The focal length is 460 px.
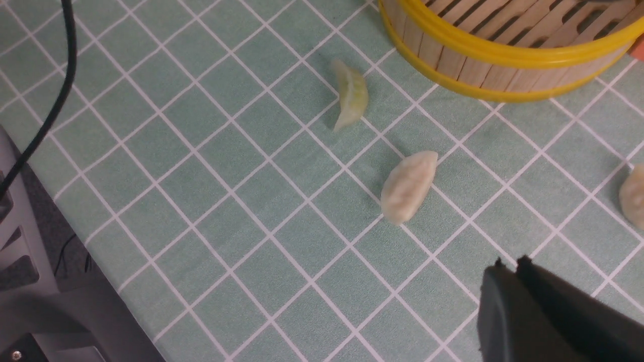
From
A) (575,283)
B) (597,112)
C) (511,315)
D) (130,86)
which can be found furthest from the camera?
(130,86)

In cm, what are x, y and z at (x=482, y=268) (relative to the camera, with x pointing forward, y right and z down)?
(33.7, 11.1, 5.8)

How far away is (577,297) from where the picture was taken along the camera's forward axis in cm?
9.3

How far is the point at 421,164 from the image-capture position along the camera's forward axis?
13.17 inches

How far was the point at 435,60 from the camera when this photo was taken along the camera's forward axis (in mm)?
350

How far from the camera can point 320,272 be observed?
34.4 centimetres

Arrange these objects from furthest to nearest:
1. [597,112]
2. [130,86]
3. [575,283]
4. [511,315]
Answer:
[130,86]
[597,112]
[575,283]
[511,315]

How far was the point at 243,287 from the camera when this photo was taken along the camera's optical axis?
0.344 m

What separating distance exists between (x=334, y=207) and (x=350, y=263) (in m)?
0.045

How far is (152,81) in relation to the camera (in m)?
0.395

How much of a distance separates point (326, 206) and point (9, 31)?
339 millimetres

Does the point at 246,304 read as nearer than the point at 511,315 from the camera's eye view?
No

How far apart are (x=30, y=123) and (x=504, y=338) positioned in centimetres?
43.2

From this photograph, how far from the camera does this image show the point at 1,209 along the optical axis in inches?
18.47

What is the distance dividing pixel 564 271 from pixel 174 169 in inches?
12.17

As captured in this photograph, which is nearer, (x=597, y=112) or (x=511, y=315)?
(x=511, y=315)

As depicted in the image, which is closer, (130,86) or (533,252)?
(533,252)

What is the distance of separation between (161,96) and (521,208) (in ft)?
1.008

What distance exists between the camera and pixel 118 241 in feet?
1.184

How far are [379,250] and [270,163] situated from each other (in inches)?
4.40

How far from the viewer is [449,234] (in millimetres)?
345

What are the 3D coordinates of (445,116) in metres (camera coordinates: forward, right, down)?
(0.369, 0.092, -0.059)

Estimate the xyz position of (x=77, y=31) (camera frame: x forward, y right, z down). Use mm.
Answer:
(413, -229, -143)
